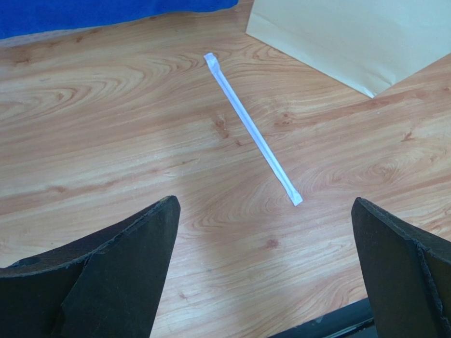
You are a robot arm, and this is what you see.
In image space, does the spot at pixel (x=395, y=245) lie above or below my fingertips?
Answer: The spot at pixel (x=395, y=245) appears below the fingertips in the image.
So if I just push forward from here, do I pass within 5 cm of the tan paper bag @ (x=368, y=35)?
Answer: No
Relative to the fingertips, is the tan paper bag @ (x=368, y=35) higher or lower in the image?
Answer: In the image, the tan paper bag @ (x=368, y=35) appears higher than the fingertips.
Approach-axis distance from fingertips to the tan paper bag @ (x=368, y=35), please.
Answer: Still 10.0 in.
